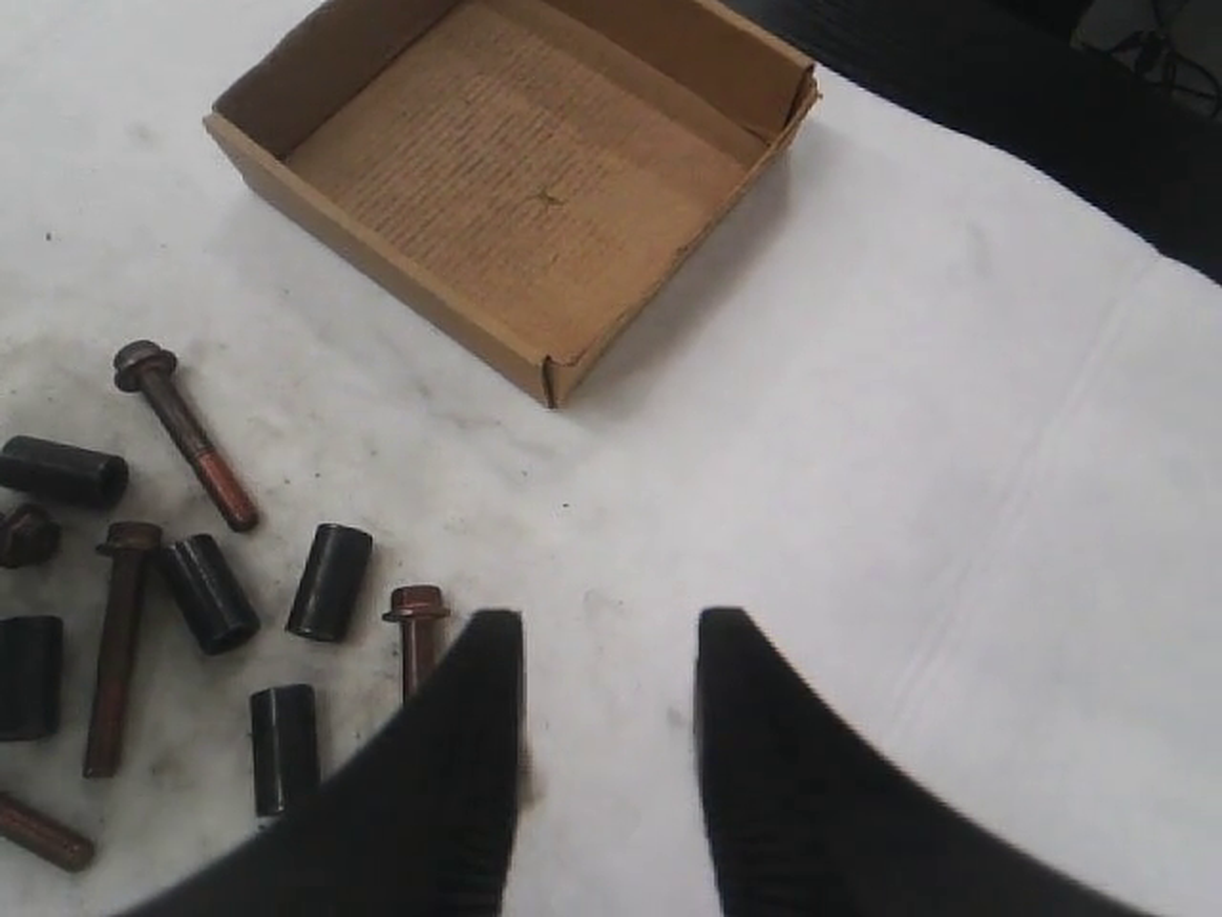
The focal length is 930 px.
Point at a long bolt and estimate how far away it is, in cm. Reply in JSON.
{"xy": [128, 545], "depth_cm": 29.2}
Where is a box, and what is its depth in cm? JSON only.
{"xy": [520, 163], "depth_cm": 36.8}
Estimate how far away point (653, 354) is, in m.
0.34
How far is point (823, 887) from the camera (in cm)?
6.4
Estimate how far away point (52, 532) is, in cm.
30.0
